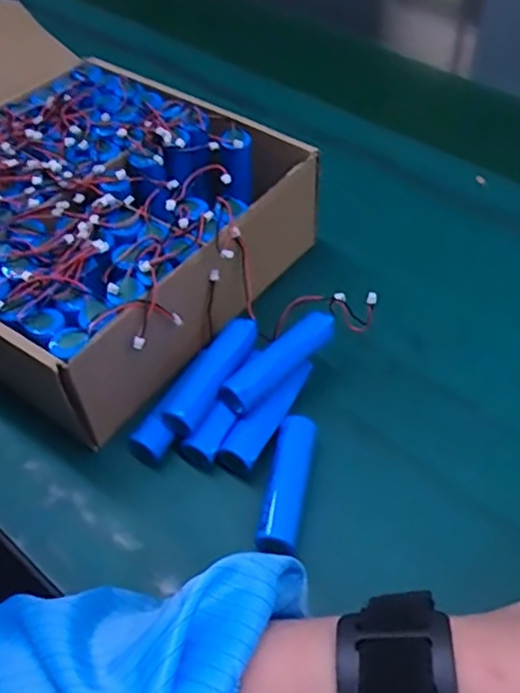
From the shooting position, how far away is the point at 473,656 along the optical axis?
0.659 ft

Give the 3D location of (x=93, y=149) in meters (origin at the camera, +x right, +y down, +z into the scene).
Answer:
(-0.098, -0.116, 0.397)

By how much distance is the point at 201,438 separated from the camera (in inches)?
12.84

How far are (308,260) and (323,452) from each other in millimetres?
139

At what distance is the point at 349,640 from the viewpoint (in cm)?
21.1

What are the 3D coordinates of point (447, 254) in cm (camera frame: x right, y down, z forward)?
(12.1, -5.9, 43.3)

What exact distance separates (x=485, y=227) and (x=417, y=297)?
8.3 centimetres

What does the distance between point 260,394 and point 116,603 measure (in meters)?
0.12

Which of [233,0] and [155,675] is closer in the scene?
[155,675]

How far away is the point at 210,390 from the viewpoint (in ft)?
1.08

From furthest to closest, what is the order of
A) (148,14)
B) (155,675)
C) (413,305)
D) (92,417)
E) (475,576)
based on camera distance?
1. (148,14)
2. (413,305)
3. (92,417)
4. (475,576)
5. (155,675)

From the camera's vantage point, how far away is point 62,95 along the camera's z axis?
16.99 inches

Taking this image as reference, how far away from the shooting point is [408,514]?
1.045 feet

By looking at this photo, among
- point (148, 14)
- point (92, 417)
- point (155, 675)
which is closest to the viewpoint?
point (155, 675)

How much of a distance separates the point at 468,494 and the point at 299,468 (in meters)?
0.08

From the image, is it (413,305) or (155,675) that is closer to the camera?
(155,675)

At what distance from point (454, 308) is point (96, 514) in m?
0.23

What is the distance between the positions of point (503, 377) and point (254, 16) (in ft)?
4.76

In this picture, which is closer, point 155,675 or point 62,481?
point 155,675

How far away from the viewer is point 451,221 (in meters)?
0.45

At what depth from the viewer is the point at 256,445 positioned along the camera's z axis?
32.9 cm

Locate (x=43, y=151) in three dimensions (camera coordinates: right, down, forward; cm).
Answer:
(-12.5, -11.2, 38.9)

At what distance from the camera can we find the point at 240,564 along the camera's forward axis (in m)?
0.23
